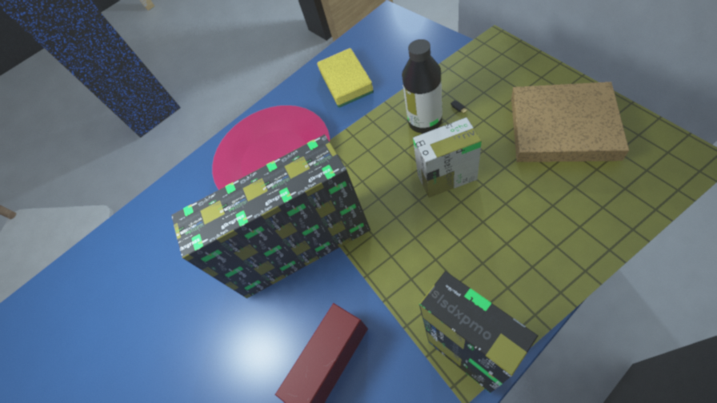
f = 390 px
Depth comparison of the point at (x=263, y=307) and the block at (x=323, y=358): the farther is the point at (x=263, y=307).
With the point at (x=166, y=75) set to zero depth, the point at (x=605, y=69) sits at -152.1 centimetres.
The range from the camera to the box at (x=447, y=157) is 50.5 centimetres.
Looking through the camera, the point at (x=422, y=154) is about 50.6 centimetres away.
